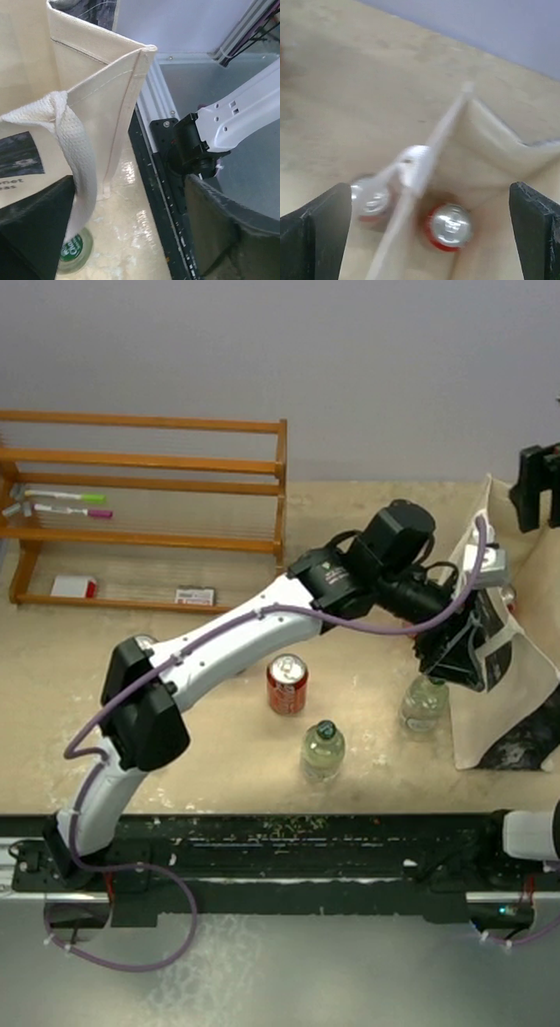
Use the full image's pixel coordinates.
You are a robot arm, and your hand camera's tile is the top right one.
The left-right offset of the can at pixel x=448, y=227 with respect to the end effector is 2.2 cm to the right.
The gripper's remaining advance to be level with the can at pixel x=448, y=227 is 11.1 cm.
